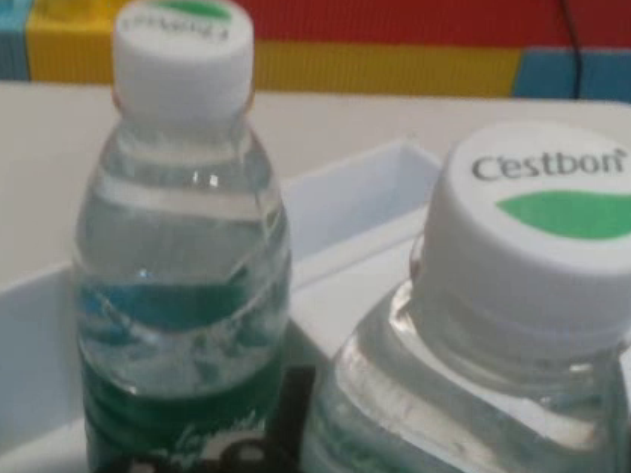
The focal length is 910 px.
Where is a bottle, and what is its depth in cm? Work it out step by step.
Pixel: (183, 257)
Edges: (75, 231), (287, 224)
Apparent size = sqrt((287 - 75)**2 + (231 - 224)**2) = 212 px
Actual size ~ 5.5 cm
Depth = focal length * actual size / apparent size = 910 * 5.5 / 212 = 23.6 cm
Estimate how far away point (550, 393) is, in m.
0.137
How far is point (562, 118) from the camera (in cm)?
56.0
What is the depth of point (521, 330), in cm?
13.0
